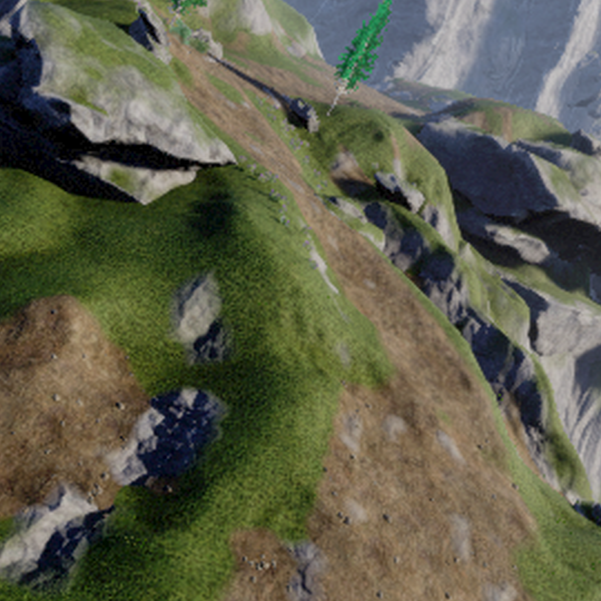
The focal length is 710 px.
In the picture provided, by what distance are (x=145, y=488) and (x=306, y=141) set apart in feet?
134

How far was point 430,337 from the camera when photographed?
39758 mm

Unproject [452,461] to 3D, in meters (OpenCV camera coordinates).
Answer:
(6.34, 7.00, 31.34)

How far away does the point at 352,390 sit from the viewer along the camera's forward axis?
31.9 m

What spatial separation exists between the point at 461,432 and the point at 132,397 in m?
15.7

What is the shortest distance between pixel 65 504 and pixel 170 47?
3768 cm

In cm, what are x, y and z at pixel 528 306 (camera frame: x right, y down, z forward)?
(2103, 83, 7154)

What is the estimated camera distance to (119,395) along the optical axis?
86.3 ft

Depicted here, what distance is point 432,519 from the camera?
89.3 ft

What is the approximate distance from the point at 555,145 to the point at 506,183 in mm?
9111

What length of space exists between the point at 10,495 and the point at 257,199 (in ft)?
71.4

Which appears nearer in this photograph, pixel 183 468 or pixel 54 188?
pixel 183 468

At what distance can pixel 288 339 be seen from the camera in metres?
31.6

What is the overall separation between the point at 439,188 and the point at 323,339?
36.4 m

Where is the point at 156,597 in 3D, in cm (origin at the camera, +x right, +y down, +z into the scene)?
(-395, 820, 1871)

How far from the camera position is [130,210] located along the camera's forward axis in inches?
1364

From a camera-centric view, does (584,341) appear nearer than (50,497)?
No

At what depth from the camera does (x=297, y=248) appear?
3607 cm

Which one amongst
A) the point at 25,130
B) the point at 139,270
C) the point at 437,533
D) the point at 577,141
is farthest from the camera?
the point at 577,141

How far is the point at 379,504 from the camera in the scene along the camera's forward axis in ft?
85.7

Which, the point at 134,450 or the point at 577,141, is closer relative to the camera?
the point at 134,450

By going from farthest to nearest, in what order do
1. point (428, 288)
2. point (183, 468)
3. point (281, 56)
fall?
point (281, 56) > point (428, 288) > point (183, 468)

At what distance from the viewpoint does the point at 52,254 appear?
30.3 meters
